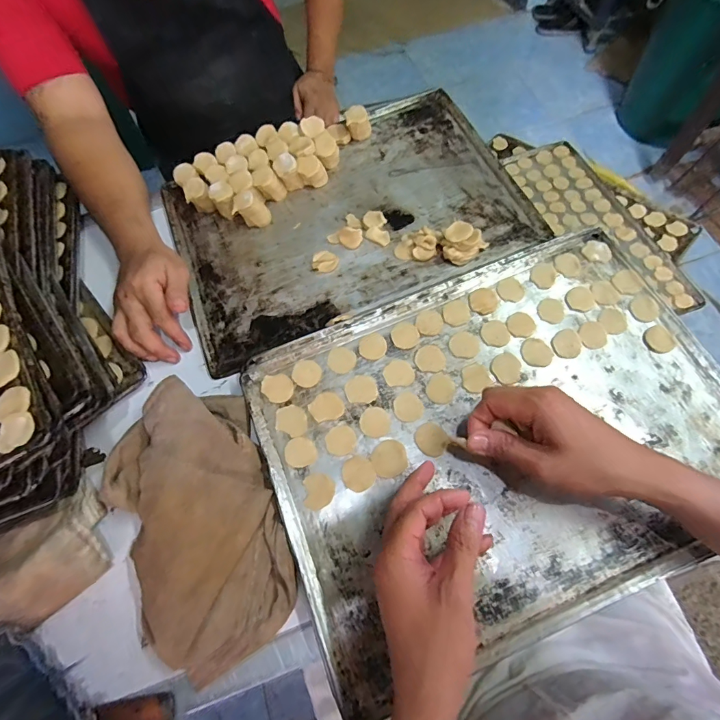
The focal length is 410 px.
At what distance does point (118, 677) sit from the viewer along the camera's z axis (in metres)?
0.36

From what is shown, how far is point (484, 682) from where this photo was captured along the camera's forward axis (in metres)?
0.42

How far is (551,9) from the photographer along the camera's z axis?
2.01 meters

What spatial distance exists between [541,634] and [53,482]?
443 mm

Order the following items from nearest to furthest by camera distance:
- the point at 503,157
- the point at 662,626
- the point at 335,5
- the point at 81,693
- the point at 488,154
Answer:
the point at 81,693 → the point at 662,626 → the point at 488,154 → the point at 335,5 → the point at 503,157

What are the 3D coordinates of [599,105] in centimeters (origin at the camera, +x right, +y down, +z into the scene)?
(100.8, -107.4, 171.6)

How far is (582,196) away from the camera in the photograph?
2.720 ft

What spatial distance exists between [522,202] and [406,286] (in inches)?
7.80

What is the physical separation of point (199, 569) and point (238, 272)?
34.6 cm

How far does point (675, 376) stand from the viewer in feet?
1.37

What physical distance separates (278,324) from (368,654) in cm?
34.6

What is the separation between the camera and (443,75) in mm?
1858

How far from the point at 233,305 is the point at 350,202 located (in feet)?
0.71

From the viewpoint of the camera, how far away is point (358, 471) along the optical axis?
402 millimetres

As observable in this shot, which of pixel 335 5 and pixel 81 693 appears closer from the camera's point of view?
pixel 81 693

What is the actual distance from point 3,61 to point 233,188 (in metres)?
0.36

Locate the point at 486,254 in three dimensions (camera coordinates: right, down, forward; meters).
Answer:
(0.159, -0.132, 0.510)

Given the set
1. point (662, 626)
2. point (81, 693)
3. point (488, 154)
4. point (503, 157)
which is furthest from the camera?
point (503, 157)

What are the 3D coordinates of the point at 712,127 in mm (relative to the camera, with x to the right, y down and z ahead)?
(1189, -784, 1375)

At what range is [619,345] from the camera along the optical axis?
17.15 inches

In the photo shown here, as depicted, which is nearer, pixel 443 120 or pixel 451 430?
pixel 451 430

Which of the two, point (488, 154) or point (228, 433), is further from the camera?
point (488, 154)

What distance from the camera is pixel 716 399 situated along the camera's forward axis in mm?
406
